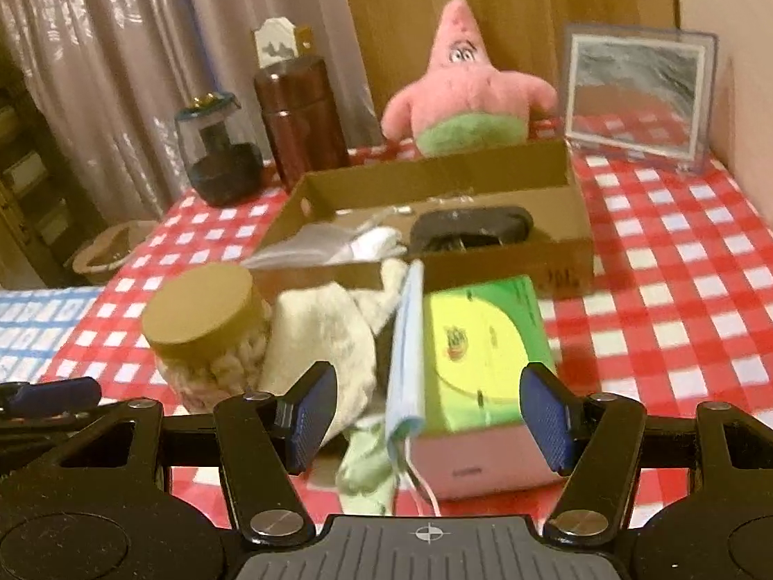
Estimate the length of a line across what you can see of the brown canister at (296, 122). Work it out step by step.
Actual size ≈ 10.5 cm
Endpoints: (266, 131), (337, 111)
Apparent size = √((337 - 266)² + (131 - 111)²) = 74 px
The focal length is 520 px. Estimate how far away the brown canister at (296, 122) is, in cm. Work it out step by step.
Depth = focal length · actual size / apparent size = 520 · 10.5 / 74 = 73.8 cm
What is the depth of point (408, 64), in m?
0.78
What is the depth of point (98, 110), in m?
1.79
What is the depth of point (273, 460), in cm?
7.7
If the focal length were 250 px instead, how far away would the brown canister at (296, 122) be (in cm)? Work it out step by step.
Depth = focal length · actual size / apparent size = 250 · 10.5 / 74 = 35.5 cm
